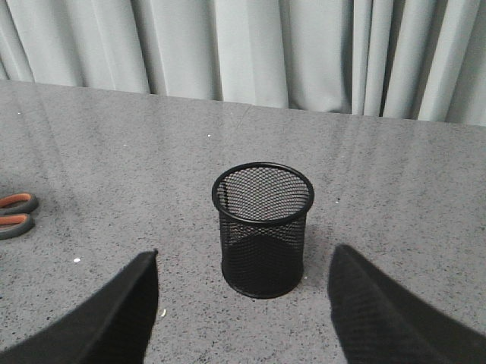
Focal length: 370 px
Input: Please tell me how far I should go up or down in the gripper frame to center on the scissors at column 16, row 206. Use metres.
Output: down 0.124 m
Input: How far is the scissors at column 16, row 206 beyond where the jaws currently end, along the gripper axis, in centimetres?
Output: roughly 31.3 cm
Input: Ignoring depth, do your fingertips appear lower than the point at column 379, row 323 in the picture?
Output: no
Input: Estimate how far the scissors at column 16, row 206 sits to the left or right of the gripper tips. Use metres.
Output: left 0.272 m
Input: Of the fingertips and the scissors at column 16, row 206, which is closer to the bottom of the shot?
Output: the fingertips
